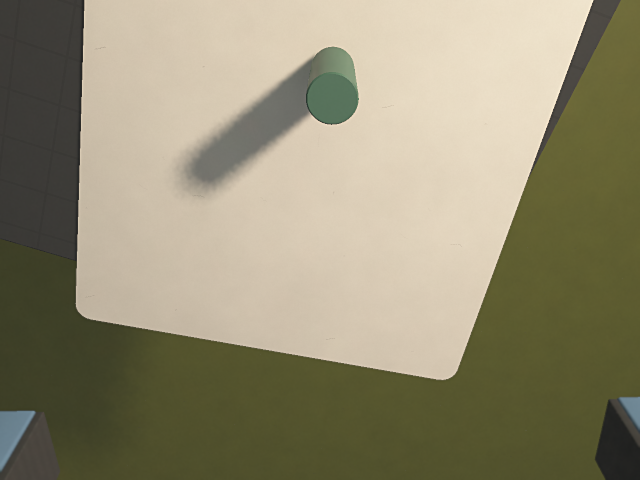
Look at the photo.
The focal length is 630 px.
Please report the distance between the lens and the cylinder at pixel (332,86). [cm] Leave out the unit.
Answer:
34.5
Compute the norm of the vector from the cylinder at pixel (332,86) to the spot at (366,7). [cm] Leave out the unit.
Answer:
9.3
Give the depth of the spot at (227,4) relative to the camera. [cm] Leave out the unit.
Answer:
40.7
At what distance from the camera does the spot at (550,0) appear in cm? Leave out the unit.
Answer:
40.2
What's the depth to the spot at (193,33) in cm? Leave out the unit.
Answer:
41.6
